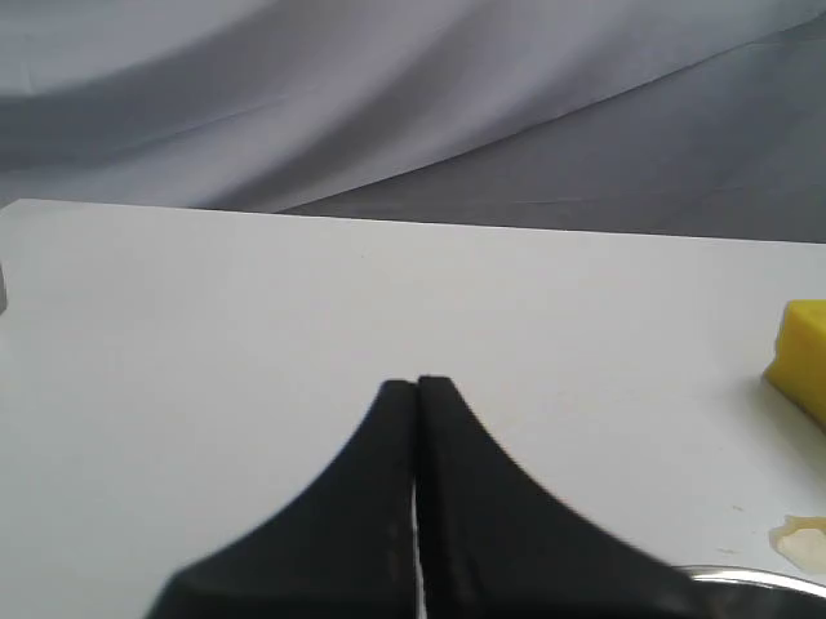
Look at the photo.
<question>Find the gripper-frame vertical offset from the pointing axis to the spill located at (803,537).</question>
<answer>171mm down</answer>
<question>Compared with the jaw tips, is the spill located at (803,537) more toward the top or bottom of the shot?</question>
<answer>Bottom</answer>
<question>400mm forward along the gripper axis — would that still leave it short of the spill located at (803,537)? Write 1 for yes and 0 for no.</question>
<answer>0</answer>
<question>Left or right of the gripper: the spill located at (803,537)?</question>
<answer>Right</answer>
